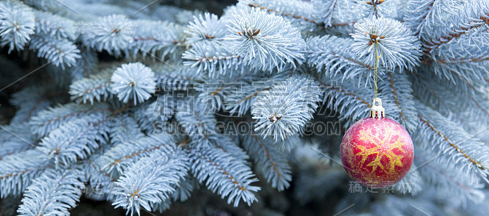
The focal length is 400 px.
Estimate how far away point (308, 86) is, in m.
0.389
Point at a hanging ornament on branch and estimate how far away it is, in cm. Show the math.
Position in the image: (376, 148)
Edge pixels: (374, 44), (378, 187)
Apparent size = √((378 - 374)² + (187 - 44)²) = 143 px
Physical size ≈ 12.3 cm
Distance = focal length · physical size / apparent size = 400 · 12.3 / 143 = 34.4 cm
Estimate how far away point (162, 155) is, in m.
0.420
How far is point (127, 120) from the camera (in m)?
0.473
